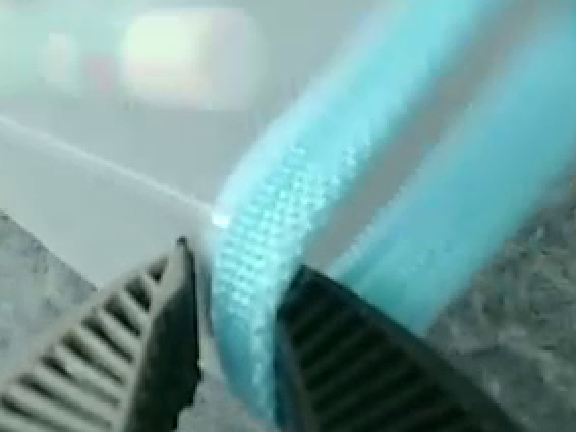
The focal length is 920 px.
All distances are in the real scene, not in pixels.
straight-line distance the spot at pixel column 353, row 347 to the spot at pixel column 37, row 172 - 5.6 inches
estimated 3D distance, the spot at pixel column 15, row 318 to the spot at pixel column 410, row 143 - 5.2 inches
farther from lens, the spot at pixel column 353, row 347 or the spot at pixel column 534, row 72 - the spot at pixel column 534, row 72
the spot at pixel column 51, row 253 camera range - 8.8 inches
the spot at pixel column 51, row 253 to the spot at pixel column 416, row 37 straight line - 5.2 inches
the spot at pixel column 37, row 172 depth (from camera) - 8.8 inches
